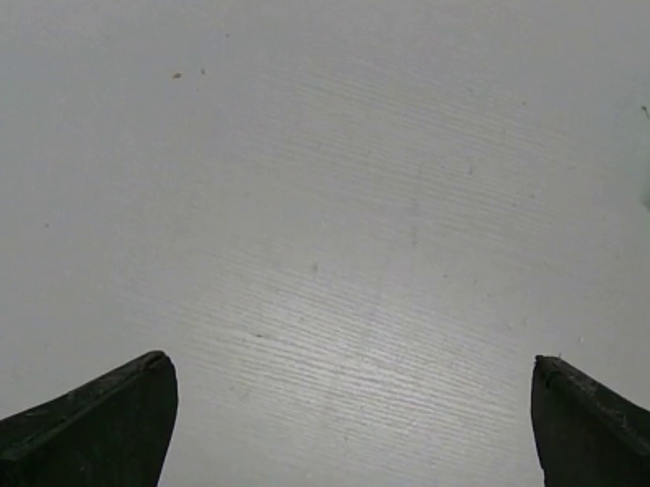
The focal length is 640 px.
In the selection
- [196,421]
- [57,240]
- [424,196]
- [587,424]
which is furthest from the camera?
[424,196]

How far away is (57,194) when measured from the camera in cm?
38.7

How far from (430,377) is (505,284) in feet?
0.249

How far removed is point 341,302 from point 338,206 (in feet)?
0.200

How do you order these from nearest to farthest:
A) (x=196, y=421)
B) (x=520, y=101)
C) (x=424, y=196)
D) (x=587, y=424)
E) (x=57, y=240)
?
(x=587, y=424) → (x=196, y=421) → (x=57, y=240) → (x=424, y=196) → (x=520, y=101)

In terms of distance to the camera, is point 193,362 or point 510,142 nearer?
point 193,362

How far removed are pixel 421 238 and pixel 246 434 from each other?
155mm

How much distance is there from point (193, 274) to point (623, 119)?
1.003 ft

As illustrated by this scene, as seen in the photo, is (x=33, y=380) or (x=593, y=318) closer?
(x=33, y=380)

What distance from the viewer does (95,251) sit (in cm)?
37.6

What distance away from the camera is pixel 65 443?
10.0cm

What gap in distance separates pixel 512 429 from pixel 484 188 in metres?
0.152

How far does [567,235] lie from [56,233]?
30.9 cm

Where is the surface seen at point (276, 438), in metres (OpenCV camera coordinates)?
(-0.026, 0.107, 0.344)

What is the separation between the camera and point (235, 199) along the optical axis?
393 mm

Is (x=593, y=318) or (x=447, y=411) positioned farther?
(x=593, y=318)

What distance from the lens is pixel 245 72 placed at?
0.425 metres

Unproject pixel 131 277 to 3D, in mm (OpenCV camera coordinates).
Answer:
(-109, 20, 372)

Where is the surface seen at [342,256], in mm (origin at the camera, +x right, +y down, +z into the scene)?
(11, 8, 385)

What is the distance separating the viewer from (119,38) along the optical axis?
0.427 m

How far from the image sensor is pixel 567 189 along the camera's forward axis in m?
0.412

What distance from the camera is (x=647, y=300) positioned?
1.273 feet

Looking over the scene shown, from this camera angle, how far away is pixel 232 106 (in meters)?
0.415
